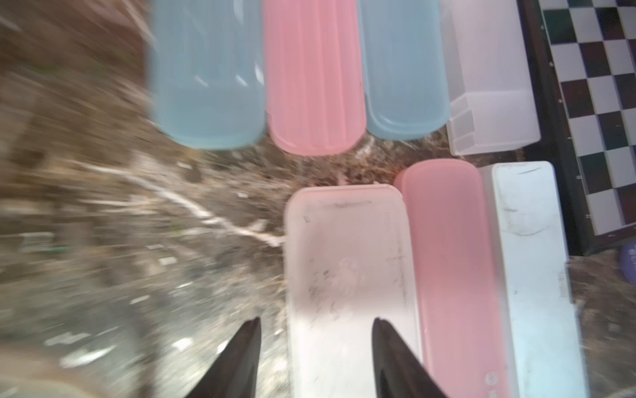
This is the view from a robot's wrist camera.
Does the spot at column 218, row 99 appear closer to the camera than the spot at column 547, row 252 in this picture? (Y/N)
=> Y
